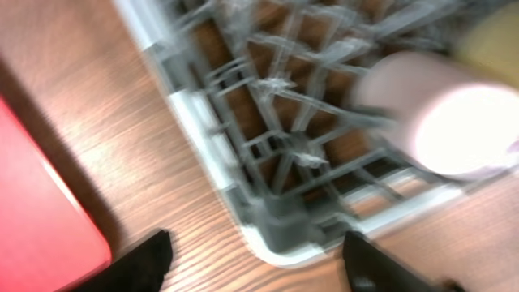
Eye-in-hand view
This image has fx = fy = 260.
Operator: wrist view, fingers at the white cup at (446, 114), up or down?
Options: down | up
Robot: up
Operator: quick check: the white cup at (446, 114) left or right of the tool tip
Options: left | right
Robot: right
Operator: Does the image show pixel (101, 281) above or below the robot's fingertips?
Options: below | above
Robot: below
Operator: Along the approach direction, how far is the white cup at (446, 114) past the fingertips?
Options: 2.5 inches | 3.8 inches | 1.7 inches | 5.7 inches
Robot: 2.5 inches
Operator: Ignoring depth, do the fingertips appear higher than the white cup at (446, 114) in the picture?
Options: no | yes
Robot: no
